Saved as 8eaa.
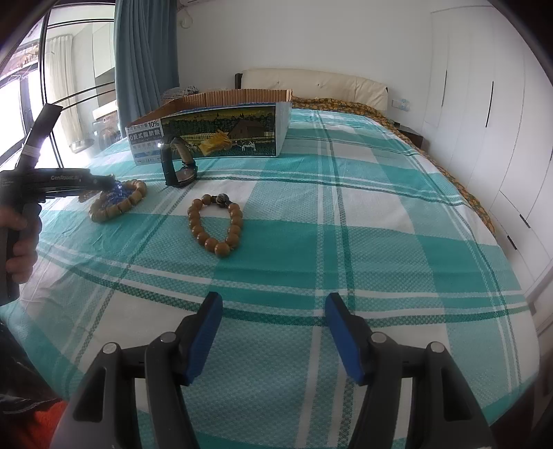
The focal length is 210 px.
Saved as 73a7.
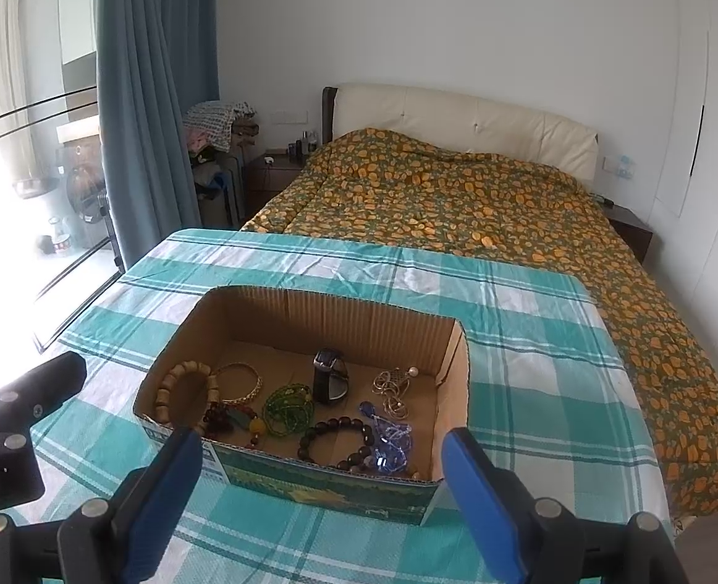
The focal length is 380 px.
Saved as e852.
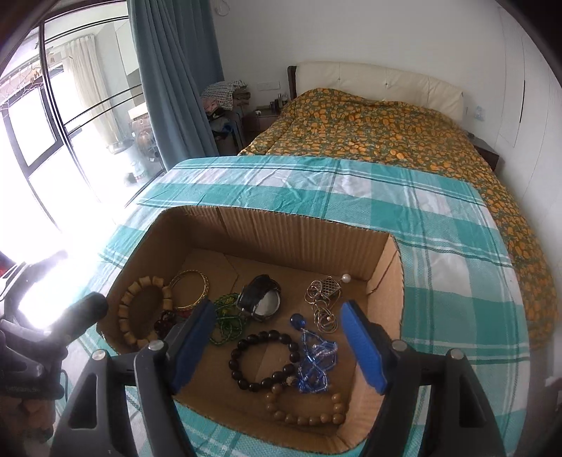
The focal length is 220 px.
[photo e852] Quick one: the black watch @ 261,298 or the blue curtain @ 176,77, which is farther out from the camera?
the blue curtain
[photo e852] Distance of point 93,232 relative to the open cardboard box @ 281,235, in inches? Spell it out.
seventy-six inches
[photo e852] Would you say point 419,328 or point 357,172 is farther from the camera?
point 357,172
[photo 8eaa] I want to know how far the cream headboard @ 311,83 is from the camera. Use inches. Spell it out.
seventy-one inches
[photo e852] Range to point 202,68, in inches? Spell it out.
sixty-three inches
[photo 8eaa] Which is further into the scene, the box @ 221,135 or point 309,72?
point 309,72
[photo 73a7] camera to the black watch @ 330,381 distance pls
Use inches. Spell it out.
sixteen inches
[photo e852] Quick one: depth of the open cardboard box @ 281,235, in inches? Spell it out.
ten inches
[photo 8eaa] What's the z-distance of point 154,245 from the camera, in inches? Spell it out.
seven inches
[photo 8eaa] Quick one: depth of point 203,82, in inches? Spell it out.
seventy-nine inches
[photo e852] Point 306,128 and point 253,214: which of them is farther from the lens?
point 306,128
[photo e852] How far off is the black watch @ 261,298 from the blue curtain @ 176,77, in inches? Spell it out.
seventy-one inches
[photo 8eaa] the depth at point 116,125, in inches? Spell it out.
sixty-five inches
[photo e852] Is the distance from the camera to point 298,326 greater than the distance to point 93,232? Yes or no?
no
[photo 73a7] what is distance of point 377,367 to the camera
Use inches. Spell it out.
eighteen inches
